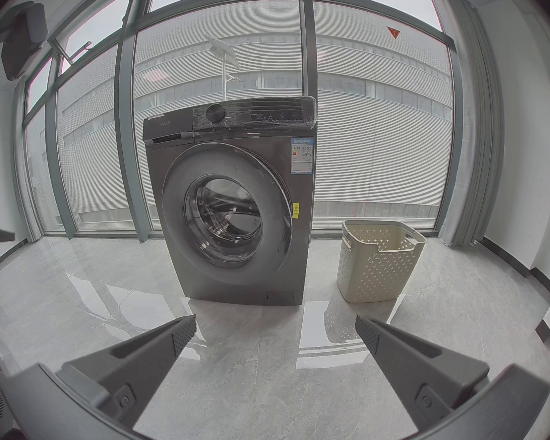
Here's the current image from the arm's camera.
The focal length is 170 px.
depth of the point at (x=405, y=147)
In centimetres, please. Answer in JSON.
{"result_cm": 114.0}
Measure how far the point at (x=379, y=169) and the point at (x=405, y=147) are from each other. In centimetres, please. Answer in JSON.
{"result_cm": 31.7}
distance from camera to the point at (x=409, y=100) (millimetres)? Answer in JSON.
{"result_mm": 997}
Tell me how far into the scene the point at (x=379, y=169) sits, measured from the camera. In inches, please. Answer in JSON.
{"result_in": 48.0}
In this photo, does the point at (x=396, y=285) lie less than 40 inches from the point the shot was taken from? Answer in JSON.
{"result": true}
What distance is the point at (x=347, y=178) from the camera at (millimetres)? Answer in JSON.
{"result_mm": 1251}
